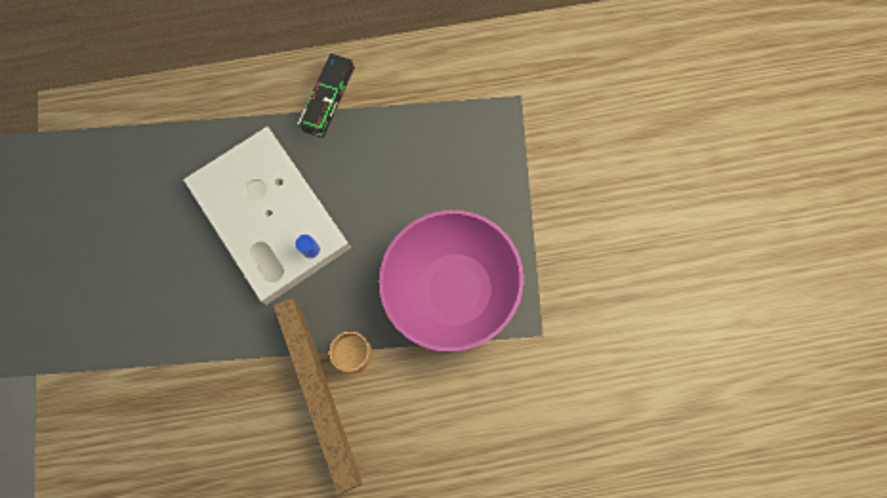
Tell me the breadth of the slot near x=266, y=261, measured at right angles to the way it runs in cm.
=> 1.9 cm.
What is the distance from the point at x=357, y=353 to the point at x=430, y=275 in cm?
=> 9.2 cm.
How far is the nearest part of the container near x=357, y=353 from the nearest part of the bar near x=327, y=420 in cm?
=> 1.2 cm.
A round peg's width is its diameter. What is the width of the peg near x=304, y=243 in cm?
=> 1.6 cm.
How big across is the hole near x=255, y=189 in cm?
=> 2.1 cm.
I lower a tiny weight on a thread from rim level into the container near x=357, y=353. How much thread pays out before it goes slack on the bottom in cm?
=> 1.3 cm.
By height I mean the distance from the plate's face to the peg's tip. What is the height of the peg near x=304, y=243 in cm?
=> 2.2 cm.
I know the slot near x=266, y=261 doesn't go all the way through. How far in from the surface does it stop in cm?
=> 1.4 cm.
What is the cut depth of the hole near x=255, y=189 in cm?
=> 0.5 cm.
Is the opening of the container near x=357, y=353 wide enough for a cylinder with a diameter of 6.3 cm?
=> No.
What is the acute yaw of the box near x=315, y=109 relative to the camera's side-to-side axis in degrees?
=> 70 degrees.
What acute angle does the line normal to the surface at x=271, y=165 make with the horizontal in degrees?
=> 90 degrees.
